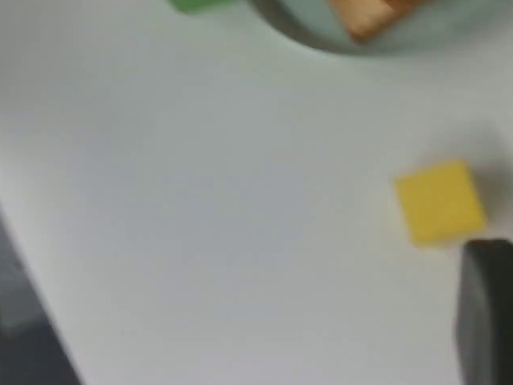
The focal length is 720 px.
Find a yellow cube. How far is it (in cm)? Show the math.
Location: (443, 212)
Edges: (428, 166), (451, 238)
Size in the image = √((451 - 428)² + (238 - 166)²) = 76 px
Real size ≈ 3.5 cm
Depth = focal length × real size / size in the image = 720 × 3.5 / 76 = 33.2 cm
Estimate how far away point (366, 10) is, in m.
0.391
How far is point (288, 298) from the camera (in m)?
0.381
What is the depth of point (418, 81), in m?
0.393
